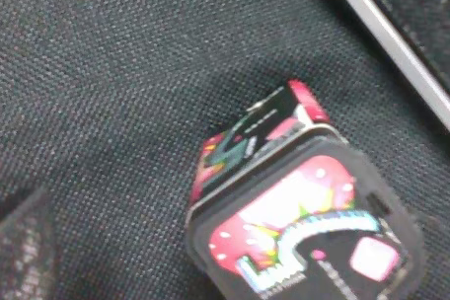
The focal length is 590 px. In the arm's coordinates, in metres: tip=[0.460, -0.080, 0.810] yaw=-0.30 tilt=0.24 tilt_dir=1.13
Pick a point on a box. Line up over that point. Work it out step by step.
Box: at (301, 225)
Where the gripper would land: (284, 217)
Error right in the picture ≈ 0.004 m
Error up in the picture ≈ -0.002 m
Picture right, in the arm's axes = (cos(yaw), sin(yaw)) = (cos(-0.30), sin(-0.30)) = (0.955, -0.296)
Picture up, in the arm's axes = (-sin(yaw), cos(yaw)) = (0.296, 0.955)
Move = error right × picture right + error up × picture up = 0.004 × (0.955, -0.296) + (-0.002) × (0.296, 0.955) = (0.003, -0.003) m
New position = tip + move = (0.460, -0.080) + (0.003, -0.003) = (0.463, -0.083) m
Distance to move = √(0.003² + (-0.003)²) = 0.004 m
Lined up to begin with (within 0.02 m)? 0.004 < 0.02, so yes
